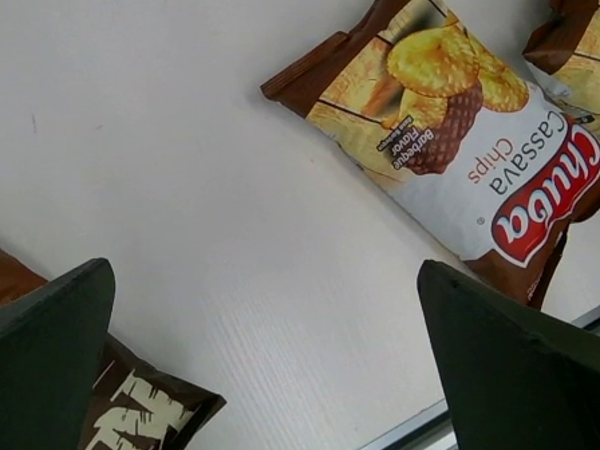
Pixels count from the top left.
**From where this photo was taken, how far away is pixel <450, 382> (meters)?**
0.128

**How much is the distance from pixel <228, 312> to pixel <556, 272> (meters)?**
0.295

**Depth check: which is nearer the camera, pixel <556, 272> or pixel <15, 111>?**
pixel <15, 111>

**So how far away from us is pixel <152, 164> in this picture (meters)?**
0.397

